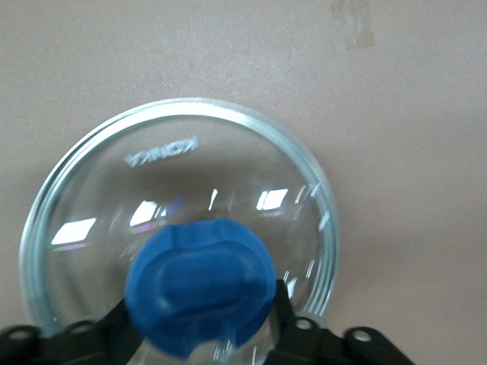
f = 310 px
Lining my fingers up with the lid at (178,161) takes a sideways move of 1.9 centimetres left.
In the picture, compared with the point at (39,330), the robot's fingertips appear higher.
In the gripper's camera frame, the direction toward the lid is up.
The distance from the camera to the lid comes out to 17.8 centimetres.
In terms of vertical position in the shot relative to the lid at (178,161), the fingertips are further down.
